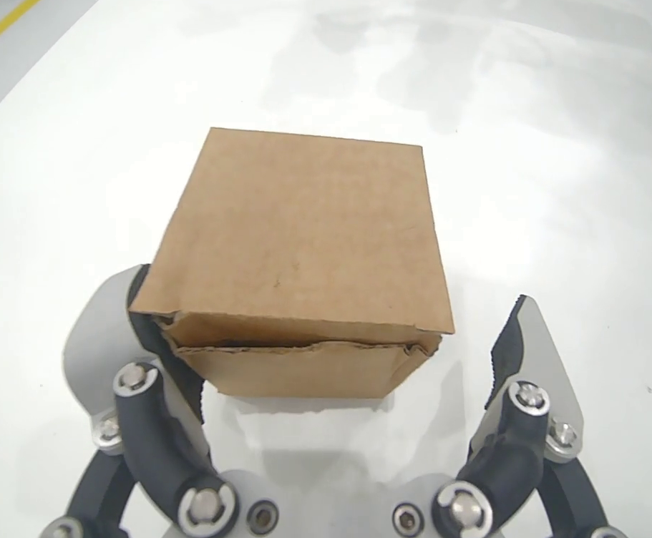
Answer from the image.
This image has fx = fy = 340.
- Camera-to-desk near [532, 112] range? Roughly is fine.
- 0.27 m
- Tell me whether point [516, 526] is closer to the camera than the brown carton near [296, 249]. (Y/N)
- N
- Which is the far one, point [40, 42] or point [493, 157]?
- point [40, 42]
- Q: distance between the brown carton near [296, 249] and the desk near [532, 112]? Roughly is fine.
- 0.27 m
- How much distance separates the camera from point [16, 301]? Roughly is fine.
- 0.18 m
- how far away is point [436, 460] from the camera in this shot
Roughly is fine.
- 0.15 m
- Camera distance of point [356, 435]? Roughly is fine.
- 0.15 m
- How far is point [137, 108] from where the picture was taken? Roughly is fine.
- 0.26 m
